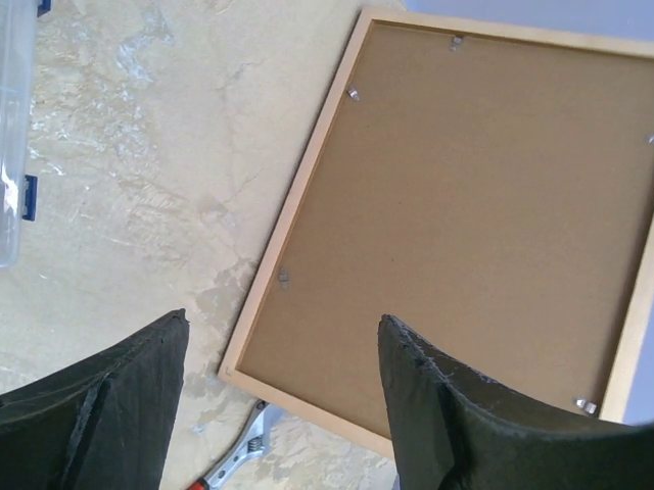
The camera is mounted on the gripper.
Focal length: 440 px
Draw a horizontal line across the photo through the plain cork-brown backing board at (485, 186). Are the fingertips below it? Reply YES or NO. YES.
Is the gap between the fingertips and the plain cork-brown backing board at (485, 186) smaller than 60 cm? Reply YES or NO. YES.
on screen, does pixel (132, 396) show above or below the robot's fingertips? Below.
